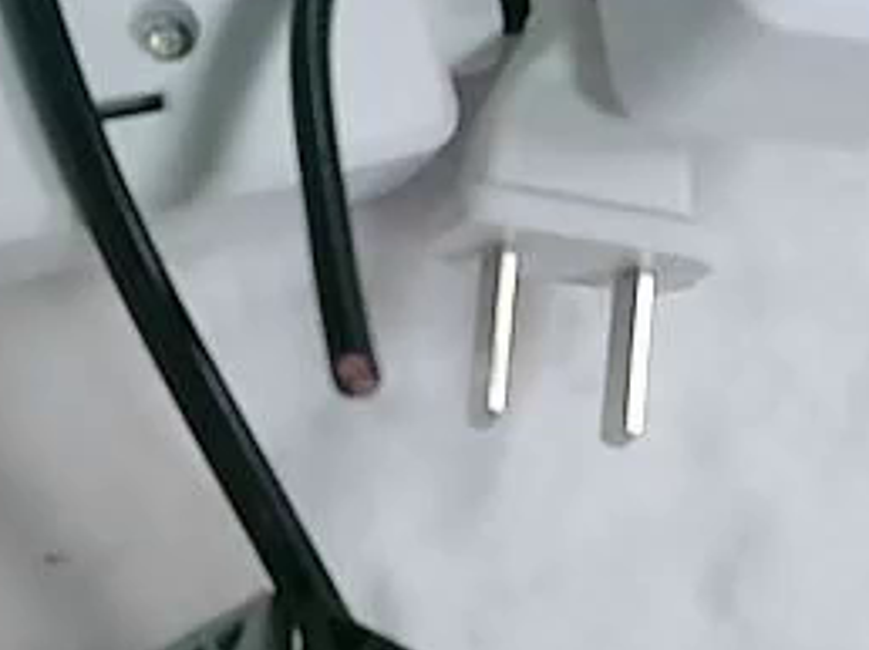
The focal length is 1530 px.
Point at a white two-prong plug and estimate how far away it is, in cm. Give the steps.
Position in the image: (577, 200)
Opposite edges: (469, 130), (697, 179)
Apparent span = sqrt((697 - 469)**2 + (179 - 130)**2) = 233 px
Real span ~ 2.0 cm
Depth = focal length * real span / apparent span = 1530 * 2.0 / 233 = 13.1 cm
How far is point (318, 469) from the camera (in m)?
0.13
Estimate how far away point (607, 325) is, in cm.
13.9
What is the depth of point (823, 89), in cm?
12.2
